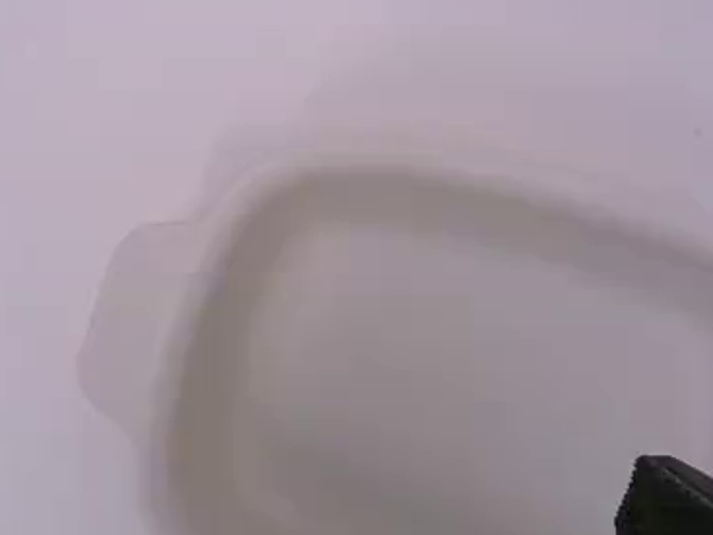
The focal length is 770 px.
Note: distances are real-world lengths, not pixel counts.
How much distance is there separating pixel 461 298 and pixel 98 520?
0.464ft

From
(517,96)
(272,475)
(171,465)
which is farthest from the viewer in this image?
(517,96)

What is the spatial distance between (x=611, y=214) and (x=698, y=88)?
56 mm

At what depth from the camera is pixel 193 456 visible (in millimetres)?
238

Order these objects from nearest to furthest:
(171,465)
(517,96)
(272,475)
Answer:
(171,465) → (272,475) → (517,96)

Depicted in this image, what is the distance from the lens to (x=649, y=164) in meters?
0.27

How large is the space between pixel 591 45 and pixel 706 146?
2.03 inches

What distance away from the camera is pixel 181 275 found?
220 mm

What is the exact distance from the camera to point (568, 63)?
0.28 metres

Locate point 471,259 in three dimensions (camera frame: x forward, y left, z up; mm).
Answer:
(263, -38, 3)

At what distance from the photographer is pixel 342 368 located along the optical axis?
25.7 centimetres

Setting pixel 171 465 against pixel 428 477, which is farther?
pixel 428 477

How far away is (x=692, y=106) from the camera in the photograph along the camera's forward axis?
10.84 inches

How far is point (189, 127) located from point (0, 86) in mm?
74

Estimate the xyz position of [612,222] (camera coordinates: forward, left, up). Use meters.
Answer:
(0.267, -0.085, 0.015)

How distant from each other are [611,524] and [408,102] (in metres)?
0.15

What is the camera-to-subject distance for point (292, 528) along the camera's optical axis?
24.9 cm

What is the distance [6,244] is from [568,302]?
0.638ft

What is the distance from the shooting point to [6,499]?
0.812ft

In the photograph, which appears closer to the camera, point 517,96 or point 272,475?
point 272,475

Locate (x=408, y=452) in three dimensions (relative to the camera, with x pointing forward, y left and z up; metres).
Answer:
(0.254, -0.016, -0.059)

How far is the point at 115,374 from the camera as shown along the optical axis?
214 mm
